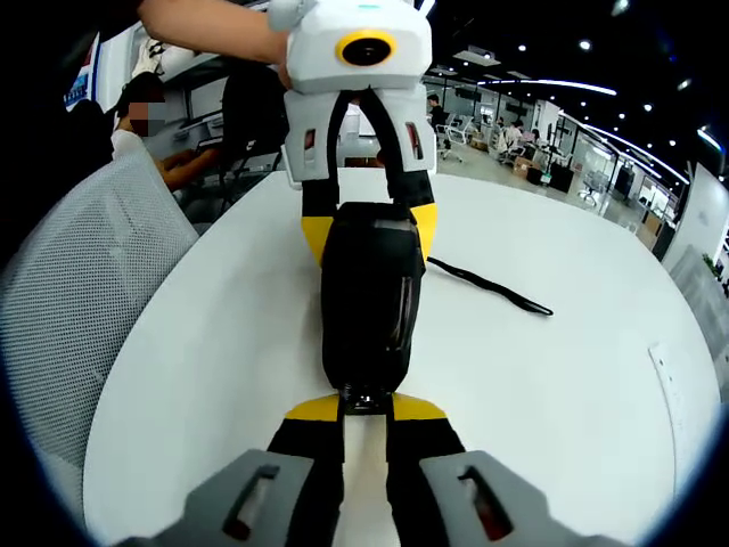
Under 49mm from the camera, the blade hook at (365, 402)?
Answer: no
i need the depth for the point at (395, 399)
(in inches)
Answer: approximately 3.7in
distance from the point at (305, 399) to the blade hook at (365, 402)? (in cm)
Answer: approximately 4.2cm
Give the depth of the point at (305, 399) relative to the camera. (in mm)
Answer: approximately 125mm
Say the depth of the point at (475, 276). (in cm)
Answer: approximately 20.3cm
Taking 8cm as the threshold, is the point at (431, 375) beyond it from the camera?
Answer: yes
